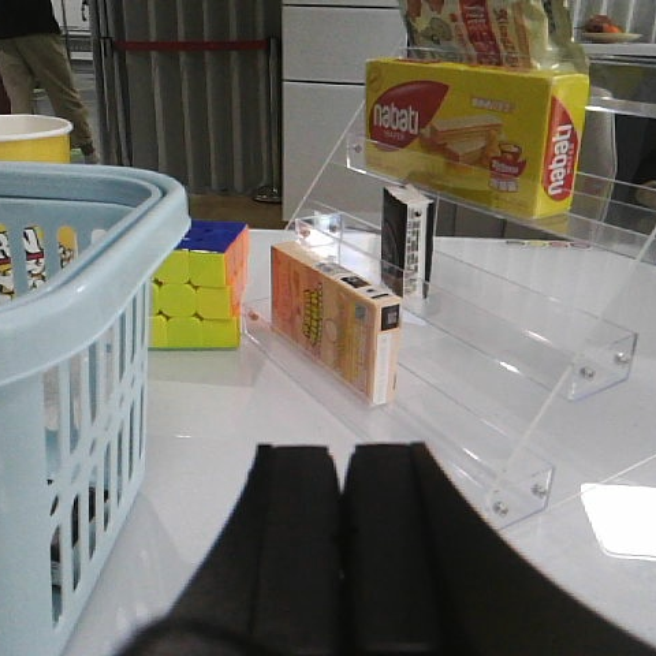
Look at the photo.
If the left and right halves of the photo were swapped, would the snack packet at (489,33) end up in the right half?
(A) no
(B) yes
(A) no
If you kept only the pixel columns with index above width / 2, would the snack packet at (489,33) still be visible?
(A) yes
(B) no
(A) yes
